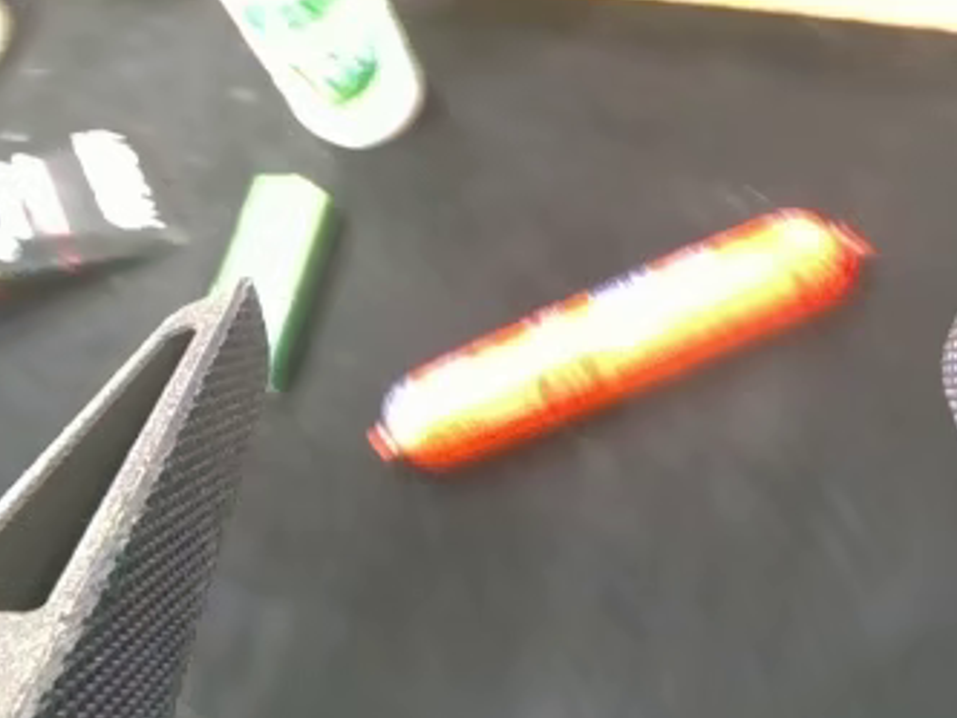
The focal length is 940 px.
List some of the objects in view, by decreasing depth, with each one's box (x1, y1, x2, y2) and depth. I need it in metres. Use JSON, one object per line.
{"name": "green block", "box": [210, 173, 334, 392], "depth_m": 0.367}
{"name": "orange bottle", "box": [369, 210, 873, 470], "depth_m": 0.317}

